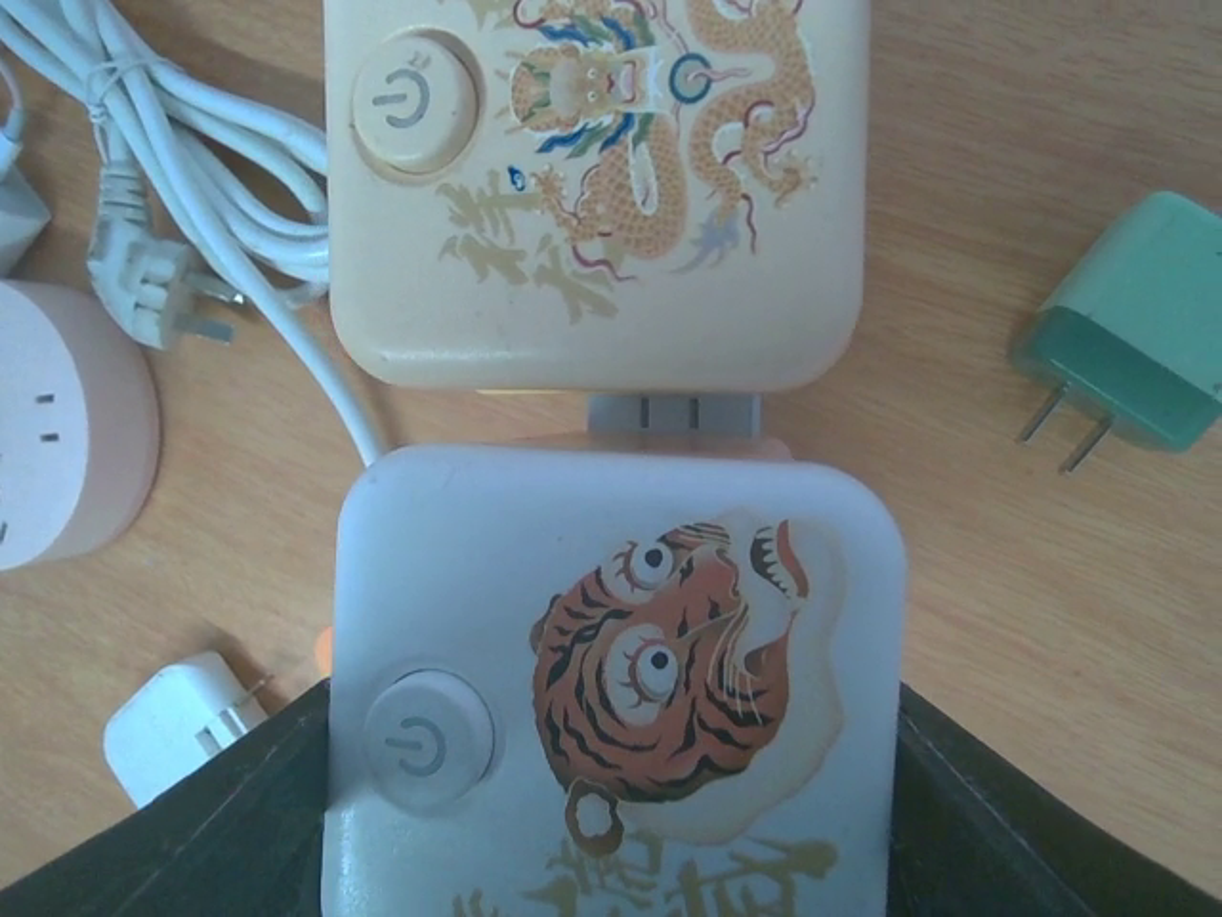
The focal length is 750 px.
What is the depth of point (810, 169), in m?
0.067
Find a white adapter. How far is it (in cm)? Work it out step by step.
Location: (79, 400)
Edge pixels: (80, 293), (80, 553)
Apparent size = 553 - 293 = 260 px
Real size ≈ 9.0 cm
Depth = focal length * real size / apparent size = 750 * 9.0 / 260 = 26.0 cm
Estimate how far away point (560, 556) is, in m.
0.073
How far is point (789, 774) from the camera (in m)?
0.073
